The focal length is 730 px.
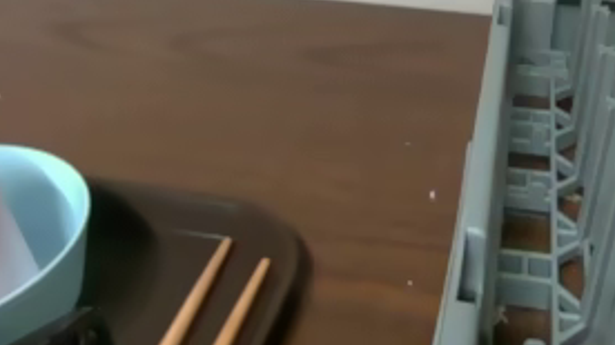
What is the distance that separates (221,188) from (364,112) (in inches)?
4.29

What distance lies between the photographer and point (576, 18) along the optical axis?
477 mm

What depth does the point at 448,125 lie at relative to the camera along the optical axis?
1.472 feet

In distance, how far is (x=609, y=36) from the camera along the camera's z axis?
0.479m

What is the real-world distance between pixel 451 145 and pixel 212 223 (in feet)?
0.481

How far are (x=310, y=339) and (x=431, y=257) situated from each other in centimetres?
7.3

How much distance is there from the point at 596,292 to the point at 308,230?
147 mm

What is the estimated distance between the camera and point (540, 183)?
37.8 centimetres

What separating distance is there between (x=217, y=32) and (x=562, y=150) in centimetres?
28.5

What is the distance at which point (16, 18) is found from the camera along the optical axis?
59.6 centimetres

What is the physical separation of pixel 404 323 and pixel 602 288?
87 mm

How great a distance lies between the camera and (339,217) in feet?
1.260

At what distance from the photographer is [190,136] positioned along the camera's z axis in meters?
0.453

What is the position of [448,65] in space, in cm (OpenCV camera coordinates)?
(10.3, -7.7, 51.3)

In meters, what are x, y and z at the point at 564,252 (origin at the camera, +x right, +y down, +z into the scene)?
(0.121, 0.039, 0.330)

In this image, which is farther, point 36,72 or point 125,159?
point 36,72

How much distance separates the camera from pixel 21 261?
0.321 m

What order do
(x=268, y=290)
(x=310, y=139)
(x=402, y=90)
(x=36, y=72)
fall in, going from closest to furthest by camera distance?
(x=268, y=290) < (x=310, y=139) < (x=402, y=90) < (x=36, y=72)

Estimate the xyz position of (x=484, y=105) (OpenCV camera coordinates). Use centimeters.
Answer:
(6.7, -2.5, 26.6)

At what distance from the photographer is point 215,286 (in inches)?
13.55

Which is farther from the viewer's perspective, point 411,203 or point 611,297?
point 411,203

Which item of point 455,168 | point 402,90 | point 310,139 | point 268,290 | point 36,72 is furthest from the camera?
point 36,72

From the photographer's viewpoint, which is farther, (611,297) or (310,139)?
(310,139)
